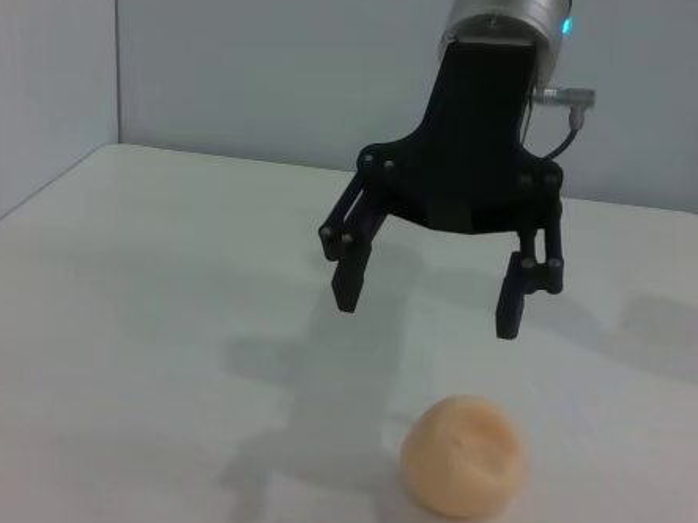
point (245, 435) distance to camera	20.9 inches.
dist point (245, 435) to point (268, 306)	6.1 inches.
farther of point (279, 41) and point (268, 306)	Point (279, 41).
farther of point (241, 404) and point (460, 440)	Point (241, 404).
